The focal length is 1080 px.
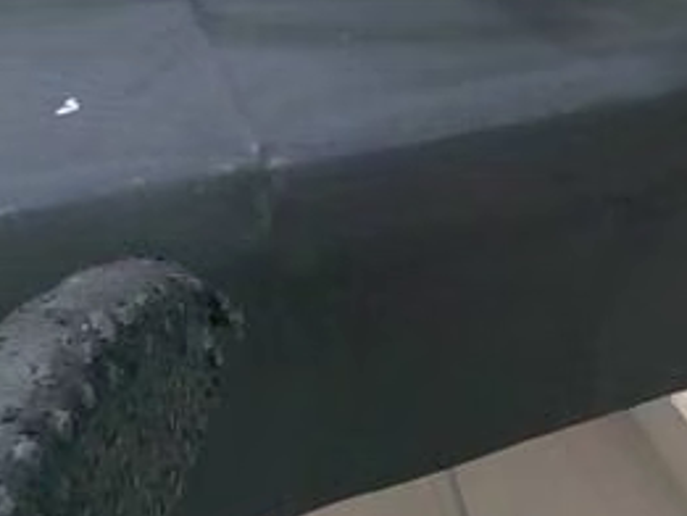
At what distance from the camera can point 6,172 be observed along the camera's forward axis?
0.242m

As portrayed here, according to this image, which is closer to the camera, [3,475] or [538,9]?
[3,475]

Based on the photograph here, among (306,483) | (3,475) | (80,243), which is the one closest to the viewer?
(3,475)

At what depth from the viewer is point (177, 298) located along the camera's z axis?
9.5cm

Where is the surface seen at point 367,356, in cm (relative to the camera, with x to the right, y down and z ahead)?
(0.7, 2.5, 28.3)

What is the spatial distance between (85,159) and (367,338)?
8.3 cm

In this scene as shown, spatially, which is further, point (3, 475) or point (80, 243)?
point (80, 243)

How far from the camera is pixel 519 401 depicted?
1.032 feet

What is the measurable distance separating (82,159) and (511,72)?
0.358ft

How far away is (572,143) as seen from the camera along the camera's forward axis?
0.271 meters

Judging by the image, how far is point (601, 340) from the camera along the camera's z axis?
12.23 inches

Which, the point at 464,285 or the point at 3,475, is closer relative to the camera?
the point at 3,475

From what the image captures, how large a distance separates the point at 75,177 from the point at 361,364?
8.8cm

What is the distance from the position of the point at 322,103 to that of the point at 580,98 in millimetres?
67

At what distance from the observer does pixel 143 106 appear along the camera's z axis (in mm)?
258

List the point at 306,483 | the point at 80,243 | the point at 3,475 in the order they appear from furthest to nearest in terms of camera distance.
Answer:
the point at 306,483, the point at 80,243, the point at 3,475

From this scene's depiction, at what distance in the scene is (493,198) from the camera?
10.57 inches

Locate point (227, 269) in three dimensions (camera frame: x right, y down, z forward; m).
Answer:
(-0.026, 0.002, 0.254)

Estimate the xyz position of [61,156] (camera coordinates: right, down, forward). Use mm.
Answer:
(-62, -23, 246)

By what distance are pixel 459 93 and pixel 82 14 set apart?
3.85 inches

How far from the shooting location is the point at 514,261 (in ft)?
0.920

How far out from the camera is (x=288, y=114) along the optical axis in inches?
10.21
